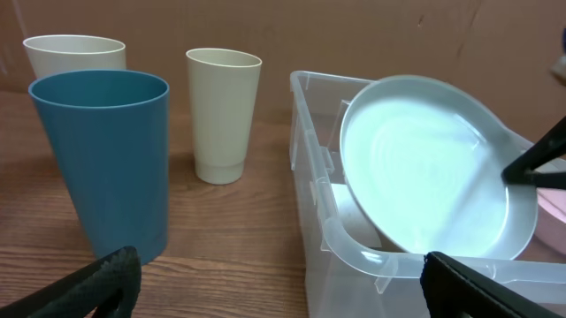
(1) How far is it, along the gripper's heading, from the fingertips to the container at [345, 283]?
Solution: ~2.0 in
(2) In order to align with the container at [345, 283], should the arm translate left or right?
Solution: right
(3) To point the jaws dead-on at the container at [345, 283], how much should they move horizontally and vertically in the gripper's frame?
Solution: right by 1.5 in; down by 2.7 in
